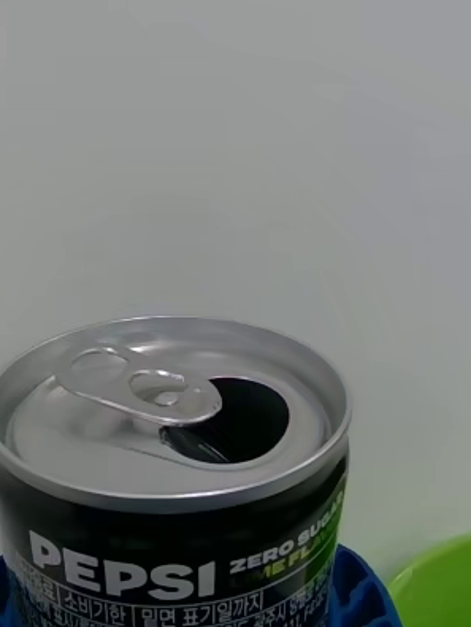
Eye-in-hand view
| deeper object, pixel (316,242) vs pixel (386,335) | Pixel (386,335). |
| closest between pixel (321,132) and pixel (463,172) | Pixel (321,132). |
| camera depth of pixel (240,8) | 20 cm. |
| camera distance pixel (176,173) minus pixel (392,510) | -10 cm. |
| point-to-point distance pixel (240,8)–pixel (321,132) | 5 cm. |
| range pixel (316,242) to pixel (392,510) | 15 cm. |
